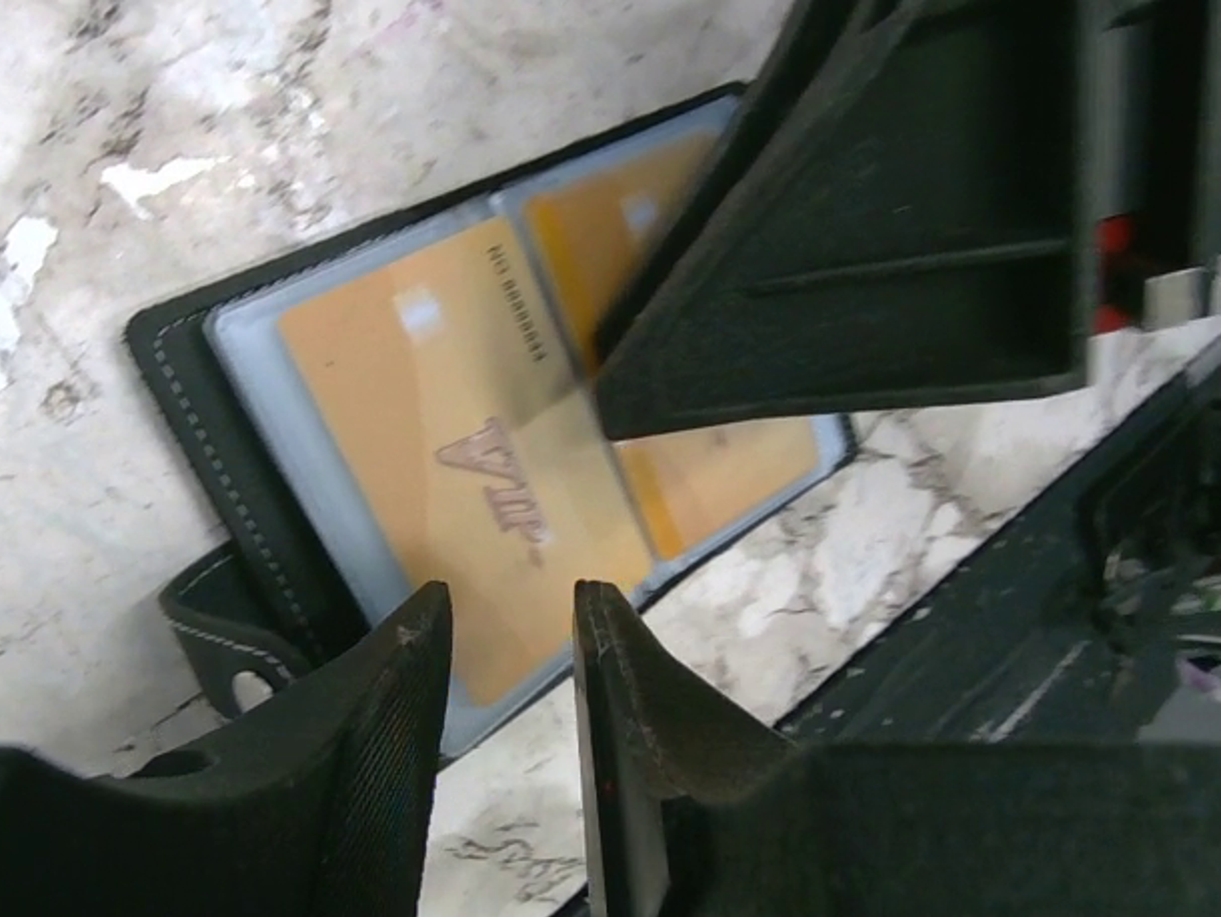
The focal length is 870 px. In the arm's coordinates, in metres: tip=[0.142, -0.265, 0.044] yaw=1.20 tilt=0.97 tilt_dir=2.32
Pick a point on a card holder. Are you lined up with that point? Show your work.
Card holder: at (195, 399)
Going straight down, the gripper lands at: (423, 576)
Offset right in the picture ≈ -0.046 m
Offset up in the picture ≈ 0.035 m
Picture right, in the arm's axes = (cos(yaw), sin(yaw)) = (cos(1.20), sin(1.20)) = (0.362, 0.932)
Picture up, in the arm's axes = (-sin(yaw), cos(yaw)) = (-0.932, 0.362)
Move = offset right × picture right + offset up × picture up = -0.046 × (0.362, 0.932) + 0.035 × (-0.932, 0.362) = (-0.049, -0.030) m
New position = tip + move = (0.142, -0.265) + (-0.049, -0.030) = (0.093, -0.295) m
Distance to move = √((-0.049)² + (-0.030)²) = 0.057 m
Lined up (within 0.02 m)? 0.057 ≥ 0.02, so no
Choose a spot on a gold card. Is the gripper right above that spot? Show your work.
Gold card: at (439, 431)
Going straight down, the gripper lands at: (423, 576)
Offset right in the picture ≈ -0.002 m
Offset up in the picture ≈ 0.029 m
Picture right, in the arm's axes = (cos(yaw), sin(yaw)) = (cos(1.20), sin(1.20)) = (0.362, 0.932)
Picture up, in the arm's axes = (-sin(yaw), cos(yaw)) = (-0.932, 0.362)
Move = offset right × picture right + offset up × picture up = -0.002 × (0.362, 0.932) + 0.029 × (-0.932, 0.362) = (-0.028, 0.009) m
New position = tip + move = (0.142, -0.265) + (-0.028, 0.009) = (0.114, -0.256) m
Distance to move = √((-0.028)² + 0.009²) = 0.029 m
Lined up (within 0.02 m)? 0.029 ≥ 0.02, so no
